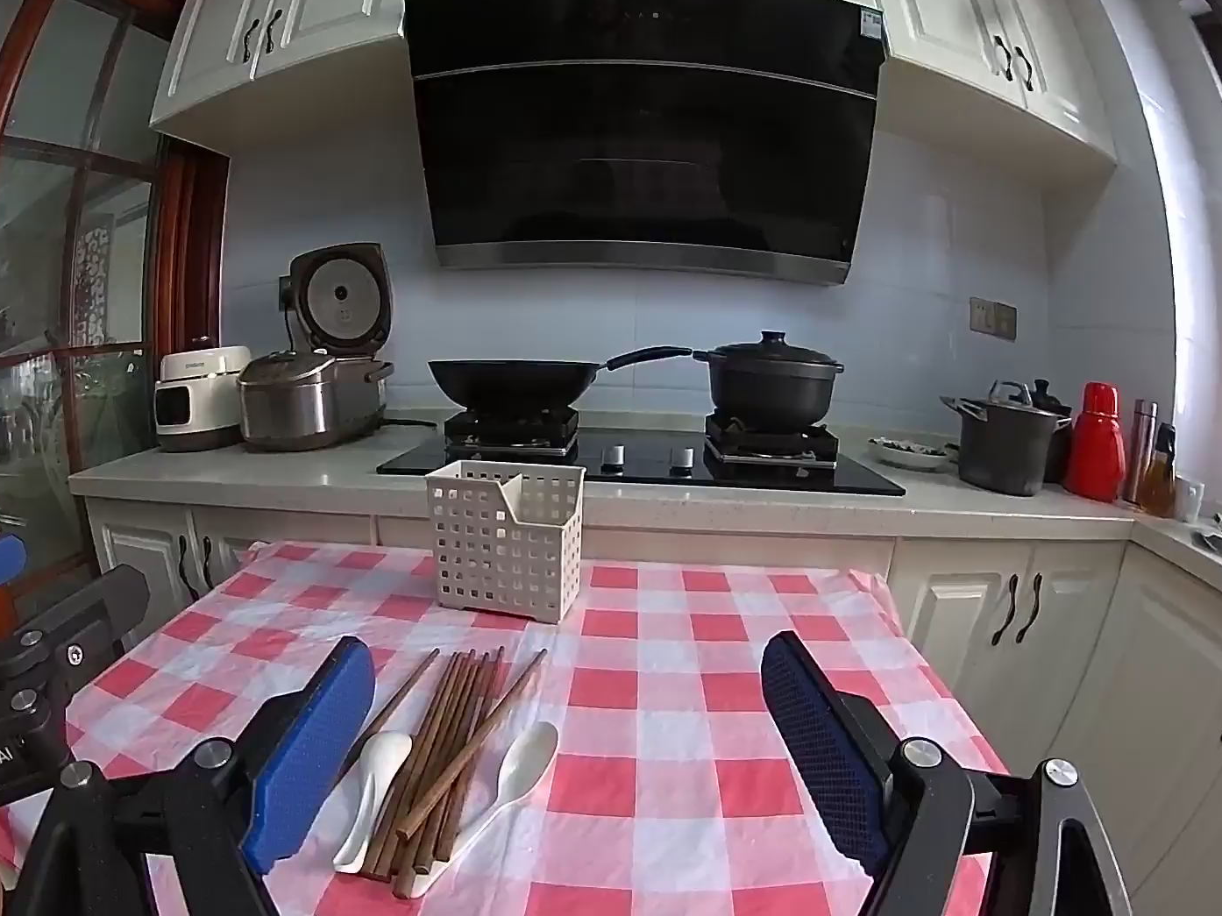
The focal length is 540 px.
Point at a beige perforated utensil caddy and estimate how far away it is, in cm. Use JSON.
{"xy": [504, 523], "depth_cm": 52.8}
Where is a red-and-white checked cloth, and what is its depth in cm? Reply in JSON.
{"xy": [670, 899], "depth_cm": 23.4}
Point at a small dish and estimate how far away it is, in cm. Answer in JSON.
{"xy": [898, 452], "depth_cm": 89.7}
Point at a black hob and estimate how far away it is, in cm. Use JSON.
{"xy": [840, 479], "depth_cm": 77.2}
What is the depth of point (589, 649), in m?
0.501
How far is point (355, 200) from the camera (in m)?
1.152
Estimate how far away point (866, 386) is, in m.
1.162
